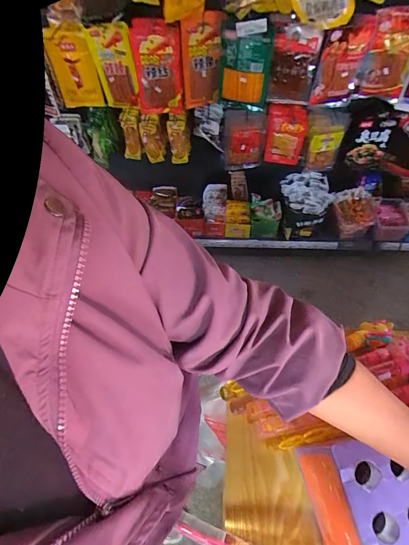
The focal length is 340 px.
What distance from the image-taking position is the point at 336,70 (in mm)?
1153

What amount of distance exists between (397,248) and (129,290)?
1710 mm

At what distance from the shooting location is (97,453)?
20.8 centimetres

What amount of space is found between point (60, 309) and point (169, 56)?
1308mm

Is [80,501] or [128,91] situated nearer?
[80,501]

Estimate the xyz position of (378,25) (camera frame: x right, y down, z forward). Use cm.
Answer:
(55.7, -79.2, 108.1)

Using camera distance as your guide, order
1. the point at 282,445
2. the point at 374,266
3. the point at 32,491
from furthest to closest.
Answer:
the point at 374,266 > the point at 282,445 > the point at 32,491

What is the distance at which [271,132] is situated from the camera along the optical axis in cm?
142.5

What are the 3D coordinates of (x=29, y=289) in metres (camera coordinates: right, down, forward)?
(-0.087, 0.009, 0.167)

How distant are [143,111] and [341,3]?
0.760 meters

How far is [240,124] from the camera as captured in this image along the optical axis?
56.18 inches

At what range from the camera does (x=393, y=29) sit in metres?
1.072

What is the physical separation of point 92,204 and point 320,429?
1.686ft

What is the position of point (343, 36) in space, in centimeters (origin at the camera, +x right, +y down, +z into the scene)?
(43.6, -74.1, 106.0)

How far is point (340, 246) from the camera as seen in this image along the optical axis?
1658 mm

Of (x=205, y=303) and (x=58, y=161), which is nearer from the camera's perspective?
(x=58, y=161)

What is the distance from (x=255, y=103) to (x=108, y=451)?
1.314 metres

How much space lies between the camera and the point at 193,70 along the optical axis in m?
1.260

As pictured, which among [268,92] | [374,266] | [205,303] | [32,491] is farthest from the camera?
[374,266]

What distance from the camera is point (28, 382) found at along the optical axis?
173 mm

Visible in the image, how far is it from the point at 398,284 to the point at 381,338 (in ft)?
4.564

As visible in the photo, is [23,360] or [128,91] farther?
[128,91]

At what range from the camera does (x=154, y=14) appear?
112.0 cm
